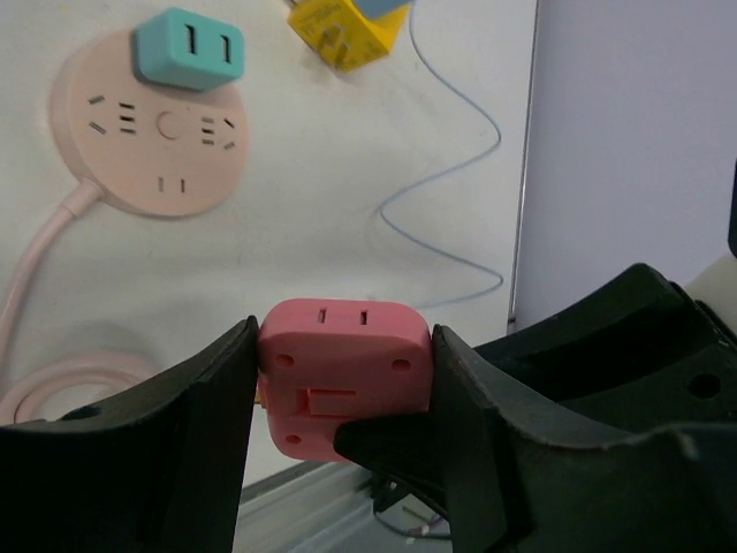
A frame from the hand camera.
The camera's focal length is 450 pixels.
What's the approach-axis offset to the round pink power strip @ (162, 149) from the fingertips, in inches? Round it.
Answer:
about 5 inches
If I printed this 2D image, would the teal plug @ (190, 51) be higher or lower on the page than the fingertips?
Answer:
higher
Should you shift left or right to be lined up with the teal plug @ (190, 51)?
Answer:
left
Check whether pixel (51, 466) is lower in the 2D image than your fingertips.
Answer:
yes
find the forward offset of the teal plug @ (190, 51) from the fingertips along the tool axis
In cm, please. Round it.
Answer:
about 13 centimeters
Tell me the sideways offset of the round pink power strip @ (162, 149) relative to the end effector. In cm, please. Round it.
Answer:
left by 11 centimeters
